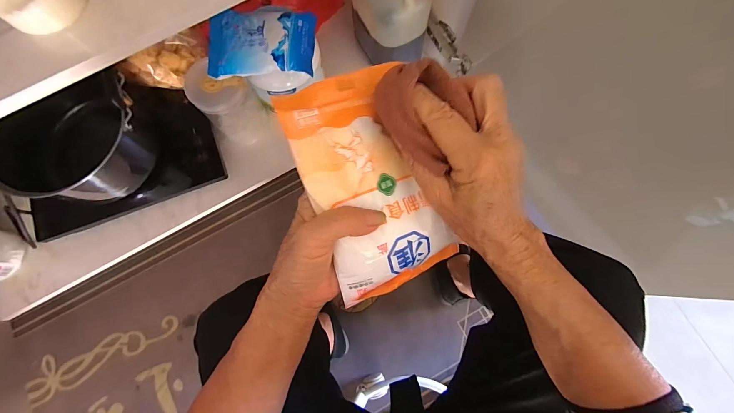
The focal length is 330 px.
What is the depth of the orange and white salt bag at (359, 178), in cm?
25.8
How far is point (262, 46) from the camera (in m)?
0.52
